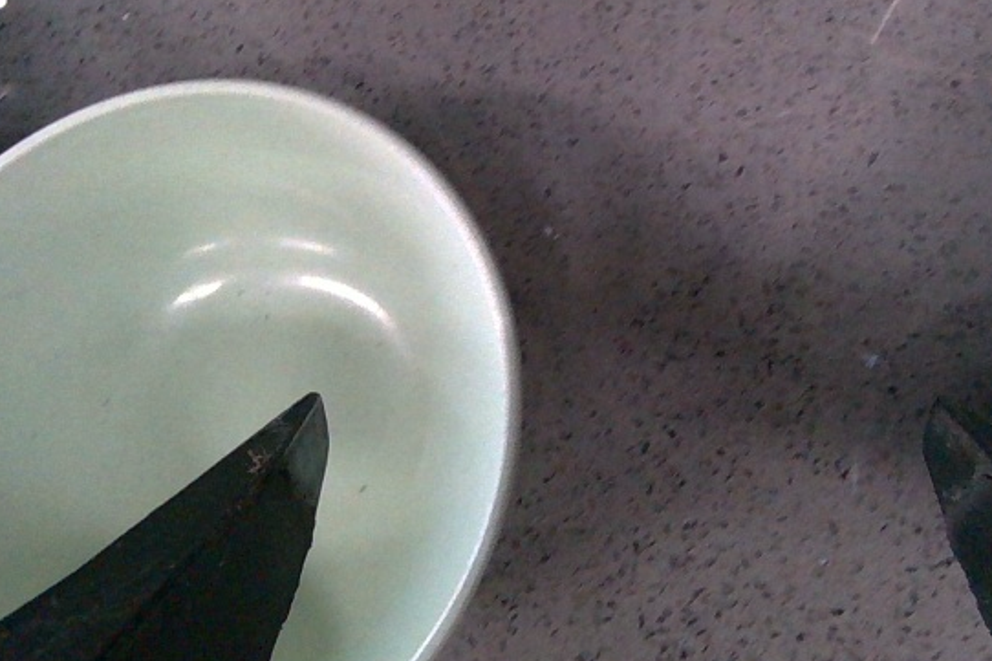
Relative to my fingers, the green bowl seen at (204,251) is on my left.
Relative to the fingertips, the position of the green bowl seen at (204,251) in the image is higher.
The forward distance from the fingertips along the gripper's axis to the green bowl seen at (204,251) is 3.0 inches.
